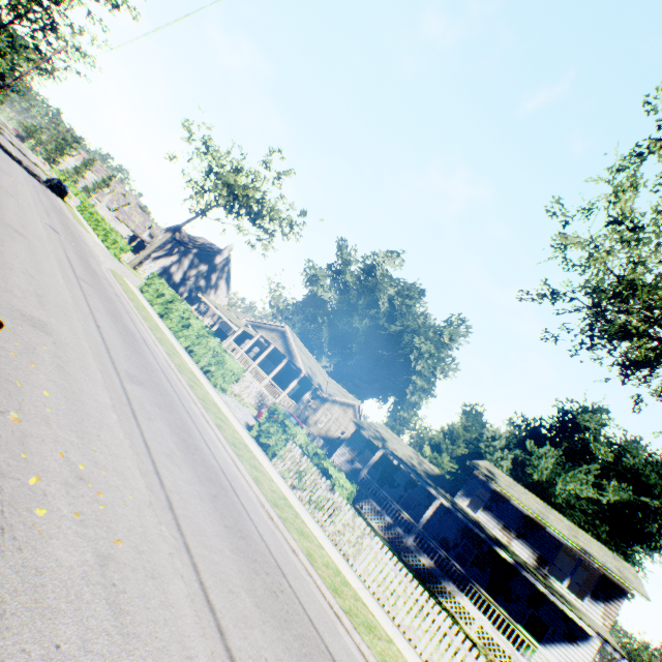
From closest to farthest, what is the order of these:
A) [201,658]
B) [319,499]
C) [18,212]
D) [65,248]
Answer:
[201,658] → [319,499] → [18,212] → [65,248]

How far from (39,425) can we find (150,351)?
923 cm

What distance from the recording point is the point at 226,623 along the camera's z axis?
4414 mm

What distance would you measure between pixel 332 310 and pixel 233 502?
70282mm

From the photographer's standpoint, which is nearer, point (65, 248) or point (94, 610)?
point (94, 610)

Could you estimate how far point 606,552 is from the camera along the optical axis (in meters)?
23.4

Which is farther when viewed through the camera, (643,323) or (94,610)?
(643,323)

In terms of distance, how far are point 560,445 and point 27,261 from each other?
52218mm

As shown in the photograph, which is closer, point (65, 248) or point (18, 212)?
point (18, 212)

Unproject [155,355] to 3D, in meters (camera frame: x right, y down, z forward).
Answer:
(-7.15, 0.99, 13.49)

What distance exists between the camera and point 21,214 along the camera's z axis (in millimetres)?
15156

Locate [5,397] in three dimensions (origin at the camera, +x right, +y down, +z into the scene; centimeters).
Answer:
(-456, 94, 464)

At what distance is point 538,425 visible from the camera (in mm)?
48406

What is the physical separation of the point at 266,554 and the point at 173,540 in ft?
8.82

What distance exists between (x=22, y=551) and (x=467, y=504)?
28.4 m

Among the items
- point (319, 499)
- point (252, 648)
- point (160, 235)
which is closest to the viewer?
point (252, 648)

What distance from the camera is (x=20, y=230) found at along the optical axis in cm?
1275

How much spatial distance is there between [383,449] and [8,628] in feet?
78.6

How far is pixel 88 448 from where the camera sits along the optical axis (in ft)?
16.9

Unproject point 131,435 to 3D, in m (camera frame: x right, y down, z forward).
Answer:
(-3.93, 2.07, 6.54)

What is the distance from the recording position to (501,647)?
17047 millimetres

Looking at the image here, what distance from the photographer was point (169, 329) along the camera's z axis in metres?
21.4

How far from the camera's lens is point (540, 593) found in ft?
69.2
